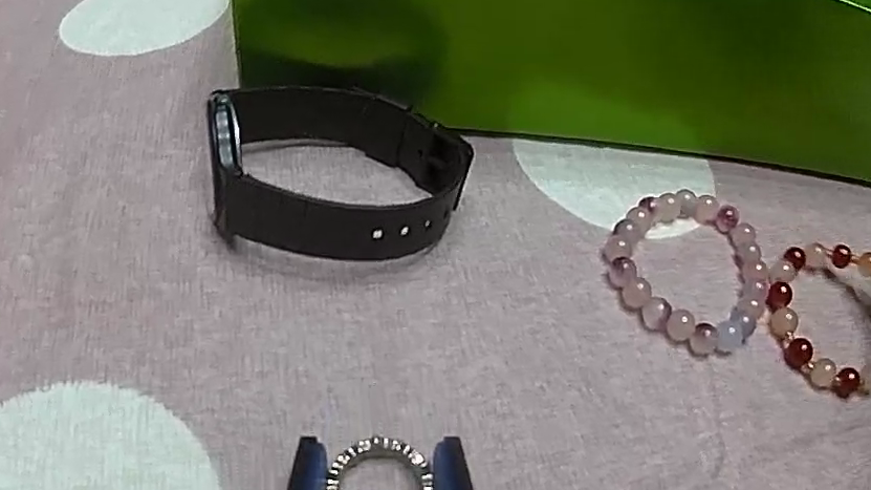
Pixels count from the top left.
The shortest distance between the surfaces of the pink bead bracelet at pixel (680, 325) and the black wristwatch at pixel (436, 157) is 4 cm.
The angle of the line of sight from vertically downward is 42 degrees.
